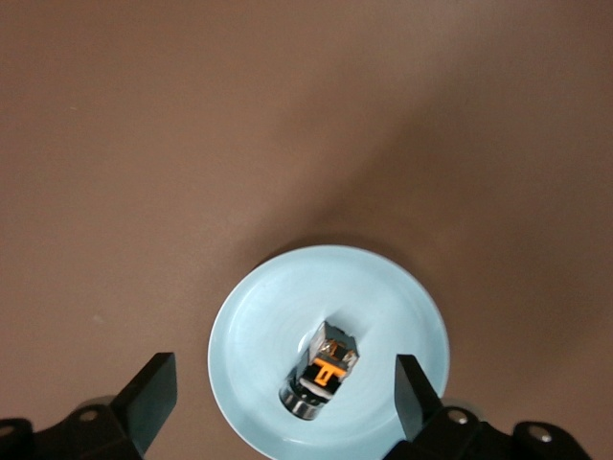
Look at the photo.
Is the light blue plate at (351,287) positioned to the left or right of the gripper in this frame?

Should be right.

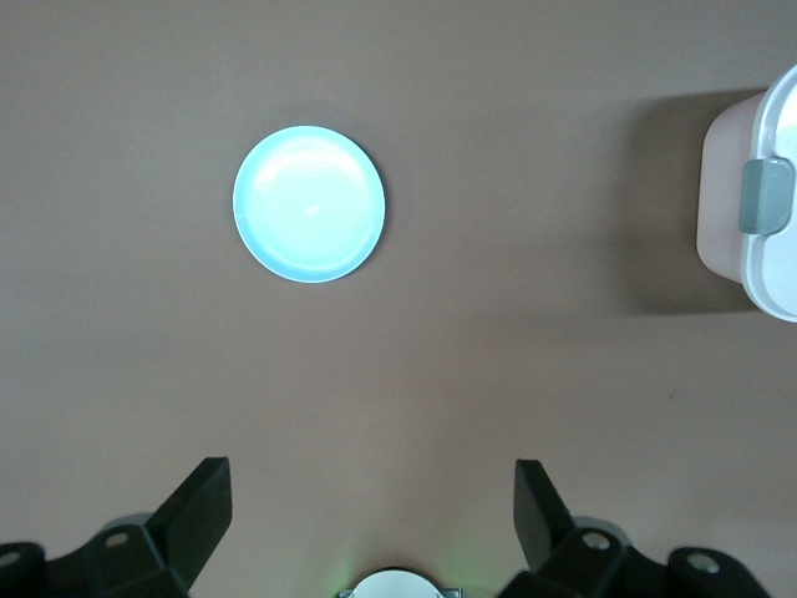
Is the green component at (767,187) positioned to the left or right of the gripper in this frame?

Should be right.

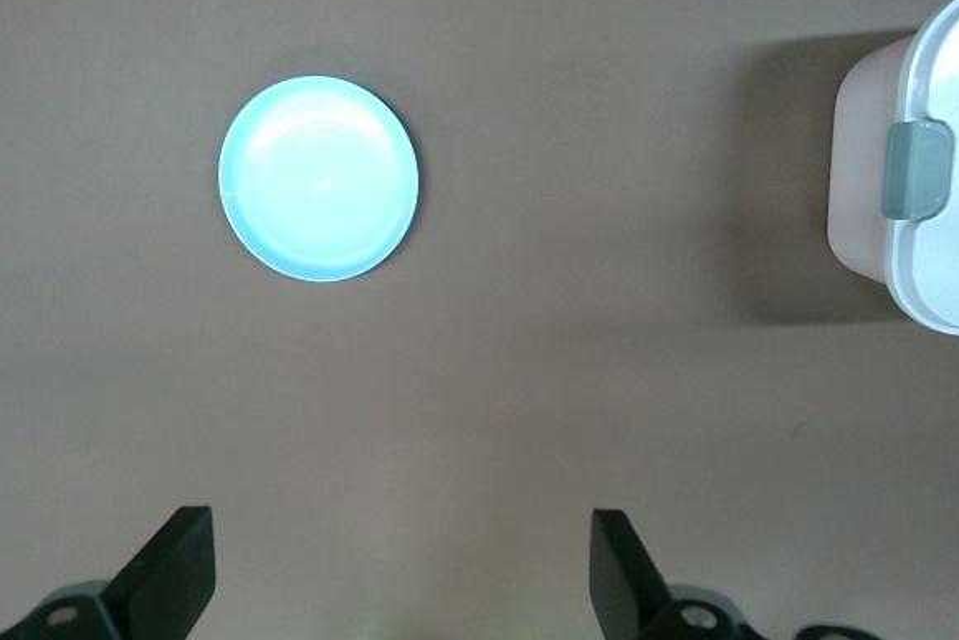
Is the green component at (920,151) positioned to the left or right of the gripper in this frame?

Should be right.

